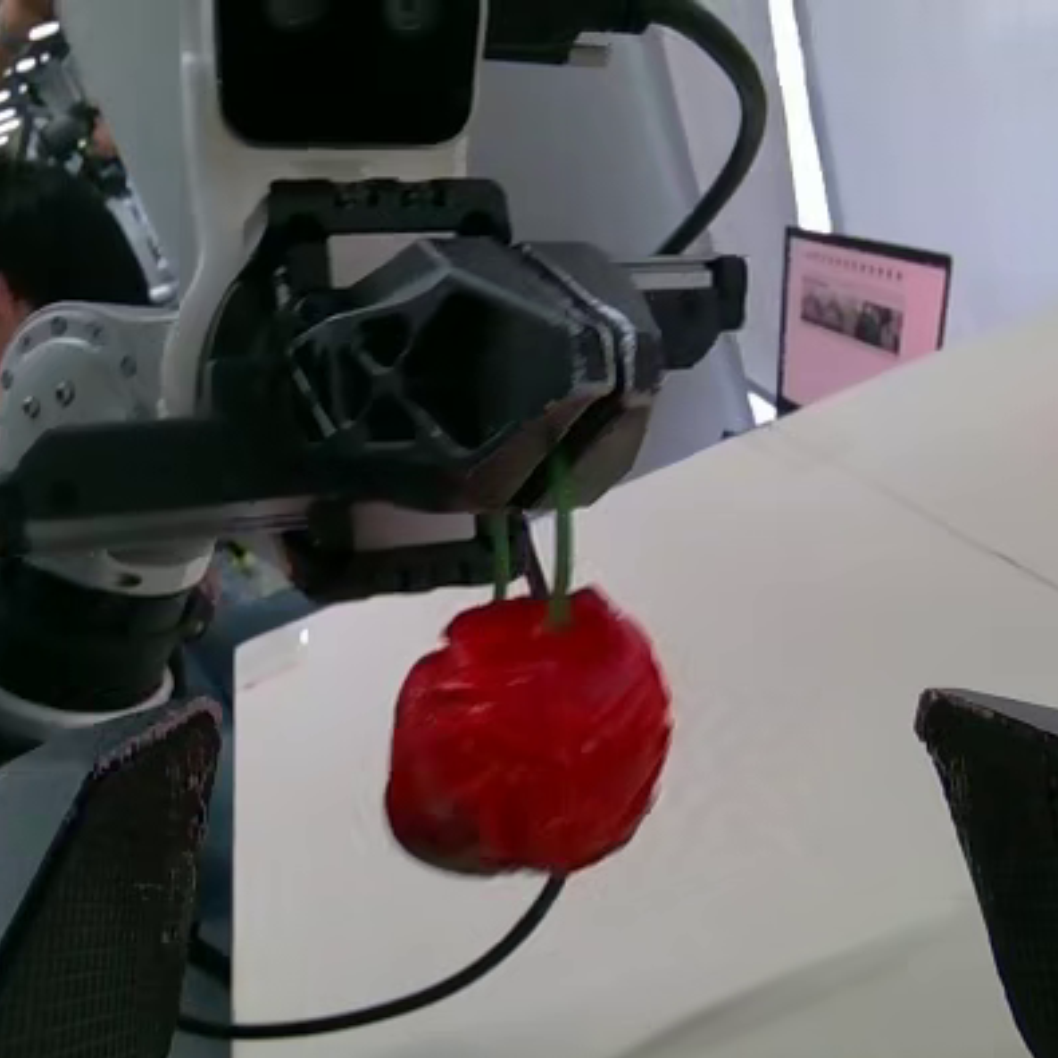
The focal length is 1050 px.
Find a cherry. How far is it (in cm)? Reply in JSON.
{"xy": [531, 732], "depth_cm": 11.4}
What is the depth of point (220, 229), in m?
0.171
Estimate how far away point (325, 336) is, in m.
0.122
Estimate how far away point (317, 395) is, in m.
0.129
